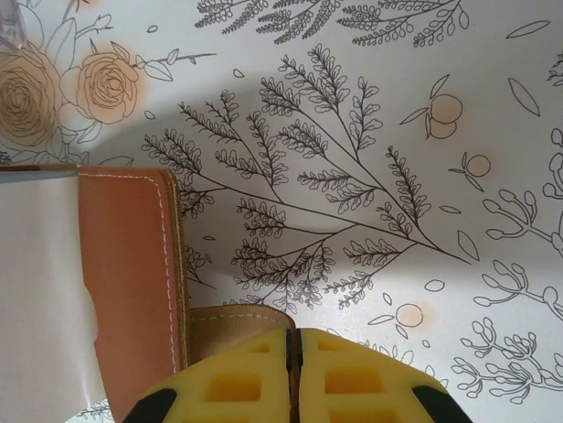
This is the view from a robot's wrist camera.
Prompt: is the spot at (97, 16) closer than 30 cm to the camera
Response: Yes.

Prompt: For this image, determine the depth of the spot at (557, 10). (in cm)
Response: 9.7 cm.

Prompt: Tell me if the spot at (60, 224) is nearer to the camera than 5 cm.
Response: No.

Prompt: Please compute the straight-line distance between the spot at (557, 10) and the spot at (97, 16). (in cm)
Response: 15.0 cm.

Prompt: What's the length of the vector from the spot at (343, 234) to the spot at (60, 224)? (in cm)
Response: 9.2 cm.

